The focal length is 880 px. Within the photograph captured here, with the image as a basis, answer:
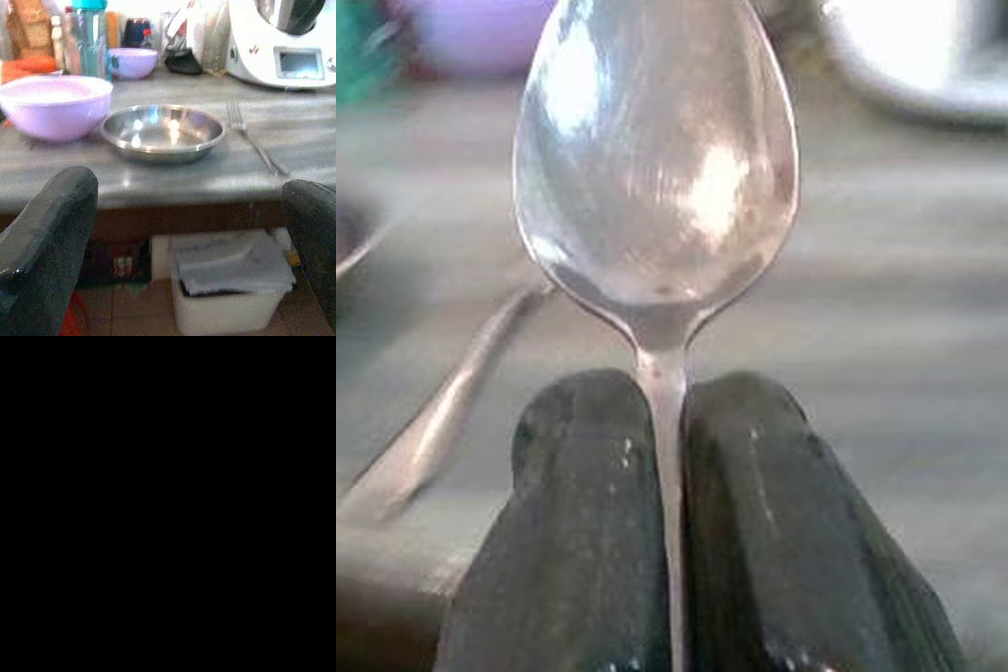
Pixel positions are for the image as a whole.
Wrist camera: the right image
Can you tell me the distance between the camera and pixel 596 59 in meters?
0.131

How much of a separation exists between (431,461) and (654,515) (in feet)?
0.619

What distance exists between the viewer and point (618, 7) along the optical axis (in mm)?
133

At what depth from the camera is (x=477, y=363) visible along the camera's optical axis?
0.964 ft

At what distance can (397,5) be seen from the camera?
24.98 inches

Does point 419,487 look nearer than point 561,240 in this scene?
No

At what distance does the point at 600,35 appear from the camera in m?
0.132

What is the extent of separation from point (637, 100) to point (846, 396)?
0.169 m

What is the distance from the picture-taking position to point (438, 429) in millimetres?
261

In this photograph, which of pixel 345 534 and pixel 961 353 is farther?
pixel 961 353

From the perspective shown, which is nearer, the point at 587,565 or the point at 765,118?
the point at 587,565

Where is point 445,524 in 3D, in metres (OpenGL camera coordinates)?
(-0.059, -0.049, -0.222)

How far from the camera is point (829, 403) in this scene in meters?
0.274

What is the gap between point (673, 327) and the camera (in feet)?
0.396

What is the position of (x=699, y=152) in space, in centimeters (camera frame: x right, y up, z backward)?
(0.4, 2.6, -12.7)

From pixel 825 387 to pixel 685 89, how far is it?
0.551 ft

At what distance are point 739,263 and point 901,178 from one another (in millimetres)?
381

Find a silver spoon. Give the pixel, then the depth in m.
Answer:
[652,128], 0.128 m
